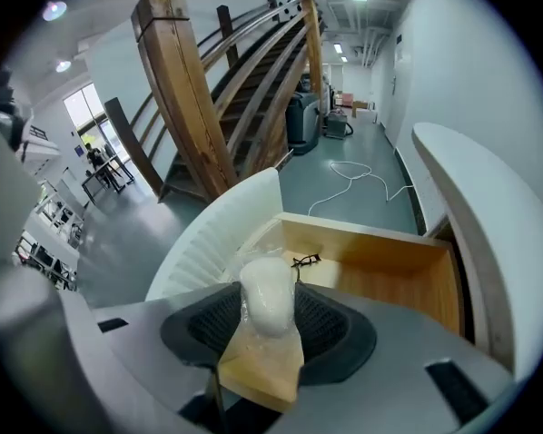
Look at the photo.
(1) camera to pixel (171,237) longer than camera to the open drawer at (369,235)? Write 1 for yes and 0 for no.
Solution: 1
